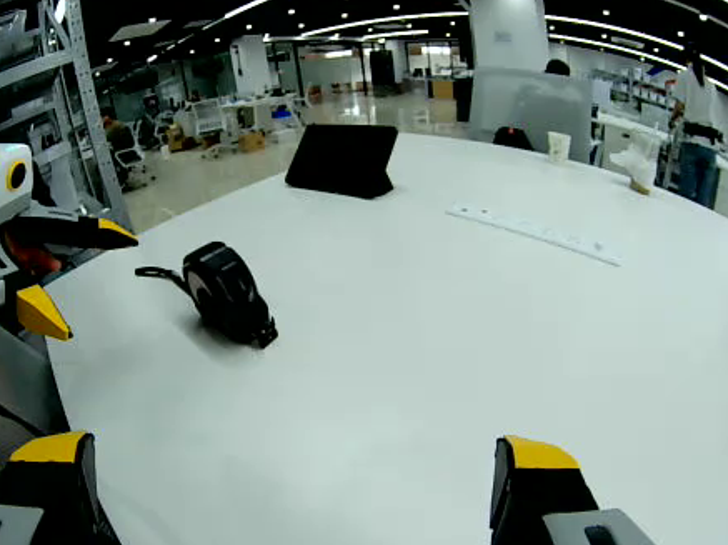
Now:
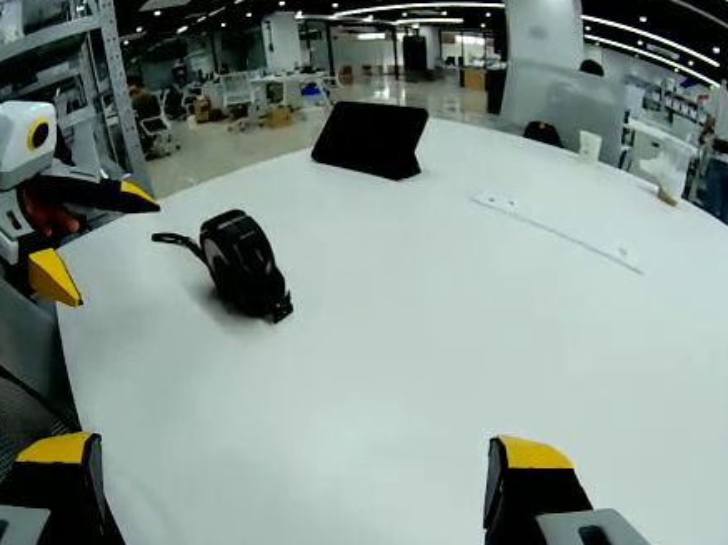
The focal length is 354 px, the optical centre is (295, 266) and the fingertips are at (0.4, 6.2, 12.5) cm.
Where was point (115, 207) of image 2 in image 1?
[95, 244]
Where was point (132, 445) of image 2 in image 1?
[131, 471]
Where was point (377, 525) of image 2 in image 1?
[376, 534]
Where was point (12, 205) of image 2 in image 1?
out of view
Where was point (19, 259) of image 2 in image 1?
[6, 297]
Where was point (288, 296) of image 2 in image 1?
[272, 322]
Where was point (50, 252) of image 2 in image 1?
[37, 288]
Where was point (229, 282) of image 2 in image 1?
[213, 312]
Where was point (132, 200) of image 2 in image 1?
[111, 236]
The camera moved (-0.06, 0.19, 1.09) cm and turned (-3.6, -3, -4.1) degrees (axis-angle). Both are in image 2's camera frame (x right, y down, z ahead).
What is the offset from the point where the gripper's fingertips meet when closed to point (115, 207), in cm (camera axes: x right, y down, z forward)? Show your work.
Same point in image 1: (95, 244)
Lens distortion: too large to triangulate
Depth ≈ 28.2 cm
Right of the camera ≈ -15.9 cm
Down from the camera ≈ -5.2 cm
From the fingertips = (right, down, depth) - fingertips = (-15.9, -5.2, 28.2) - (0.4, 6.2, 12.5) = (-16.3, -11.4, 15.7) cm
Would the fingertips close on that exact spot? no
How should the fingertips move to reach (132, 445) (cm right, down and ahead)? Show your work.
Same point in image 1: (131, 471)
Lens distortion: too large to triangulate
Depth ≈ 21.9 cm
Right of the camera ≈ -12.1 cm
Down from the camera ≈ 13.4 cm
From the fingertips = (right, down, depth) - fingertips = (-12.1, 13.4, 21.9) - (0.4, 6.2, 12.5) = (-12.5, 7.2, 9.4) cm
Would the fingertips close on that exact spot? no
